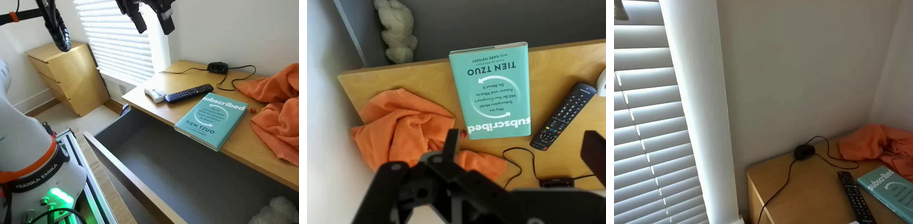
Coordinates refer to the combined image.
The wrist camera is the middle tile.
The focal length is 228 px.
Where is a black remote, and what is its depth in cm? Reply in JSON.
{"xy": [563, 116], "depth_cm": 53.0}
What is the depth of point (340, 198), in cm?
61.9
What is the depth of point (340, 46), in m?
0.65
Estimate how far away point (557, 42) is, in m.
0.69
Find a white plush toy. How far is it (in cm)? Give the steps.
Position in the image: (397, 31)
Edge pixels: (380, 33), (413, 26)
Span in the image = √((413 − 380)² + (33 − 26)²) = 34 px
Actual span ≈ 9.6 cm
Distance = focal length × actual span / span in the image = 228 × 9.6 / 34 = 64.4 cm
